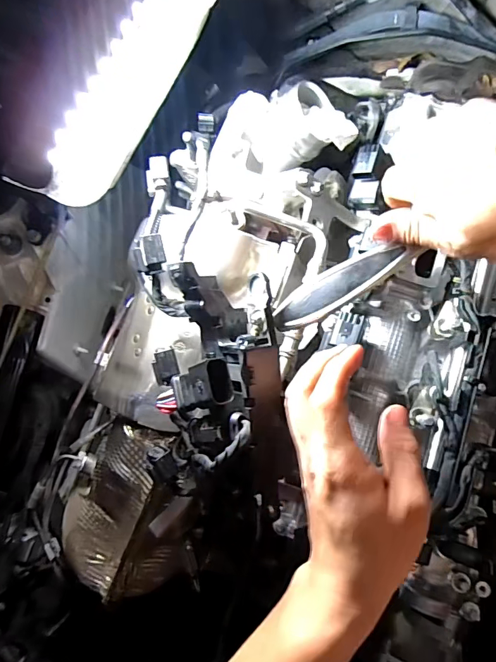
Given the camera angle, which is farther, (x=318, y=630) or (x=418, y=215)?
(x=418, y=215)

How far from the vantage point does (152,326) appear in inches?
15.95

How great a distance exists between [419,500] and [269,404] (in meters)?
0.12

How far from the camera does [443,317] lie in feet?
1.32

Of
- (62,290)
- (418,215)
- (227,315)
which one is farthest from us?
(62,290)

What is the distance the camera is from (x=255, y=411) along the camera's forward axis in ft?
0.99

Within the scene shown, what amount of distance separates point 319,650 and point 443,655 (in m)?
0.20

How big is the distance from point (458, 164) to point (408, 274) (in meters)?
0.17

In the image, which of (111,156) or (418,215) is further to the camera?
(111,156)

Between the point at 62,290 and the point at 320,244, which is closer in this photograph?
the point at 320,244

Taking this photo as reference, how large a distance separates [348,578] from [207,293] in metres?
0.20

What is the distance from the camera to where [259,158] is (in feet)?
1.48

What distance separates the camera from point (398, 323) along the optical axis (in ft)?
1.42

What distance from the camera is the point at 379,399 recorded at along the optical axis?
1.368 feet

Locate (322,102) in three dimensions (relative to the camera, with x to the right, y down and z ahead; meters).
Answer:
(0.082, -0.249, 0.463)

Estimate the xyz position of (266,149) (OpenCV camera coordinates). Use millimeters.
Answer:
(19, -191, 446)

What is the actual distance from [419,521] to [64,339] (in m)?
0.45

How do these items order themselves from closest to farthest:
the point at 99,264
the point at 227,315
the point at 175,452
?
the point at 227,315, the point at 175,452, the point at 99,264

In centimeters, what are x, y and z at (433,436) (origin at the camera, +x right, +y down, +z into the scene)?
(16.3, 9.3, 37.3)

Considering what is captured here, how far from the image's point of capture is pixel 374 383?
1.374ft

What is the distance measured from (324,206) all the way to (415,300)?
0.433 ft

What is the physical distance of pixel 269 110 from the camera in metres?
0.43

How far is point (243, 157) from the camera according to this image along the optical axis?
0.43 meters
